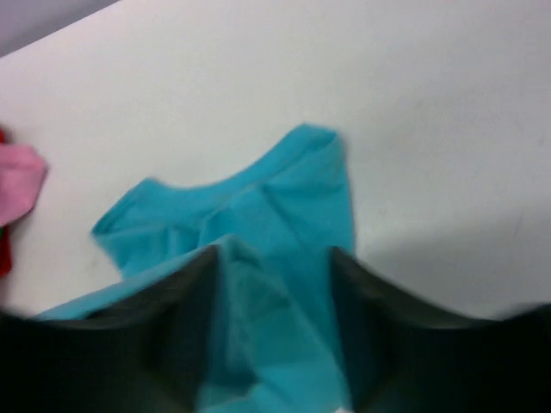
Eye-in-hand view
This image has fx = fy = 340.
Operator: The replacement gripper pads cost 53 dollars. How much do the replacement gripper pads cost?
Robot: 53 dollars
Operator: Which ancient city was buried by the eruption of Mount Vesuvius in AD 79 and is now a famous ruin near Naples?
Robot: Pompeii was buried by the eruption of Mount Vesuvius in AD 79.
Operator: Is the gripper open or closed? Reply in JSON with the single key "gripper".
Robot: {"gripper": "open"}
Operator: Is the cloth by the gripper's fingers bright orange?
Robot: No, the cloth by the gripper's fingers is teal blue.
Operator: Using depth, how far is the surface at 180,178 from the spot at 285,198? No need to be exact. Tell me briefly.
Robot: About 111 millimeters, straight-line.
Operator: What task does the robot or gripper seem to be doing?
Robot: Handling or folding cloth
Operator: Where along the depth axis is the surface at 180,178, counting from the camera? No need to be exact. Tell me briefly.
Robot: 321 millimeters.
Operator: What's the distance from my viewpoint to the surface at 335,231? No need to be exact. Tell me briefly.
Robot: 261 millimeters, roughly.
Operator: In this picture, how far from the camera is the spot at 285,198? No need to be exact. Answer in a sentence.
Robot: The spot at 285,198 sits about 271 millimeters away.
